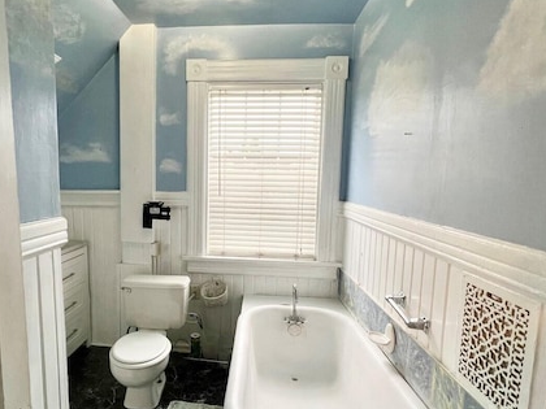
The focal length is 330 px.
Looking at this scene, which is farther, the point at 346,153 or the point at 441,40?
the point at 346,153

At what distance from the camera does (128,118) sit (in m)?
2.20

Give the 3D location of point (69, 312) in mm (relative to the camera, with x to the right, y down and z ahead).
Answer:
(-1438, 763, 2044)

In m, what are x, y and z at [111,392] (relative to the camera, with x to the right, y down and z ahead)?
(-1.05, 1.23, 1.89)

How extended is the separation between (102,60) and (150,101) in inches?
16.7

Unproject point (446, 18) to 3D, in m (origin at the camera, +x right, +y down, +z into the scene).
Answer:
(0.57, -0.63, 1.28)

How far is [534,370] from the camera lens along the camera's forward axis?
84cm

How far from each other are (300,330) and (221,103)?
64.0 inches

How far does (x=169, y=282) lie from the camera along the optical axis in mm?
2095

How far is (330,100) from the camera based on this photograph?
232 centimetres

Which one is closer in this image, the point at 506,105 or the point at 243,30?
the point at 506,105

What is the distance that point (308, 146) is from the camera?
2365mm

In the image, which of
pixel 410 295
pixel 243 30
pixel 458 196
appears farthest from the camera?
pixel 243 30

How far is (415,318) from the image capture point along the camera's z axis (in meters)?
1.38

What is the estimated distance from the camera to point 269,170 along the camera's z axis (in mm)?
2364

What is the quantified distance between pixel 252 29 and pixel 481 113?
167 cm

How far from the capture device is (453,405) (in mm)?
1118

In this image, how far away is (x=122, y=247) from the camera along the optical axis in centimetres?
229

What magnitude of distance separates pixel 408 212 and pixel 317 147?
3.32 feet

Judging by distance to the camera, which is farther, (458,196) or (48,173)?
(458,196)

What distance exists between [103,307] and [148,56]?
6.22ft

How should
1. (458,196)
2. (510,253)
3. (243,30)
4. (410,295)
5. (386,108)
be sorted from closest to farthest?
(510,253) < (458,196) < (410,295) < (386,108) < (243,30)

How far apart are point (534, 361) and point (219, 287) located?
1.81 metres
